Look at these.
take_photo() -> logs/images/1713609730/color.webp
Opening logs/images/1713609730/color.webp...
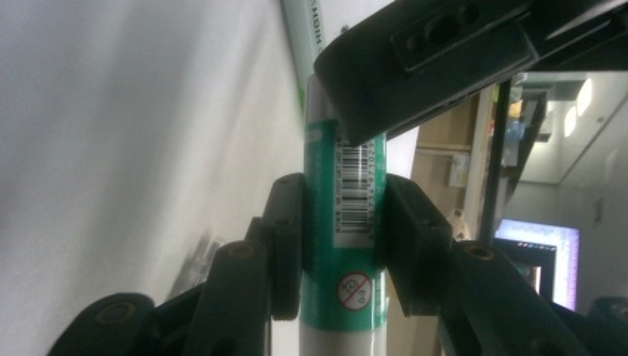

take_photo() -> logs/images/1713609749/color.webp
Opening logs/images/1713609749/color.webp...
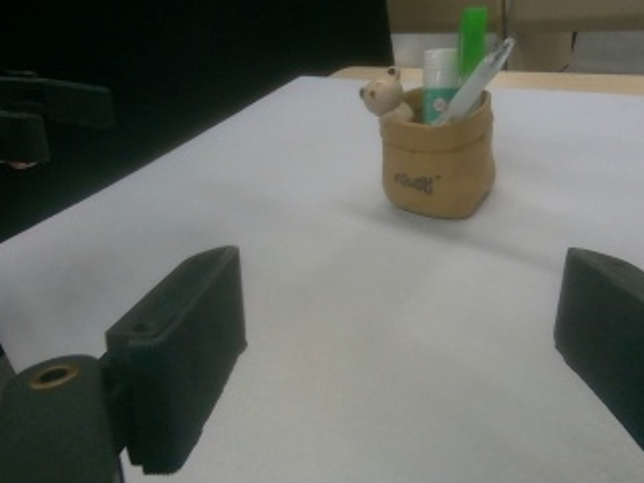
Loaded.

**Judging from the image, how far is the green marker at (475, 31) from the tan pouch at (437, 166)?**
8.7 centimeters

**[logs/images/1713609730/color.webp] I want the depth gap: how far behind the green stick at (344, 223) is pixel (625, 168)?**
228.0 centimeters

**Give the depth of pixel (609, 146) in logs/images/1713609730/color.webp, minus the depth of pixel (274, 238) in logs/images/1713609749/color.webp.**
208.0 centimeters

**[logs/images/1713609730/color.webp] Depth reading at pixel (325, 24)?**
22.0 centimeters

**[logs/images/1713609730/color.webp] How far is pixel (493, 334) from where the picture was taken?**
4.6 centimeters

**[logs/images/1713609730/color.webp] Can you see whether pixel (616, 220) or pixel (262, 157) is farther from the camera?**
pixel (616, 220)

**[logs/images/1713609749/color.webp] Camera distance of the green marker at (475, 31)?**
26.7 centimeters

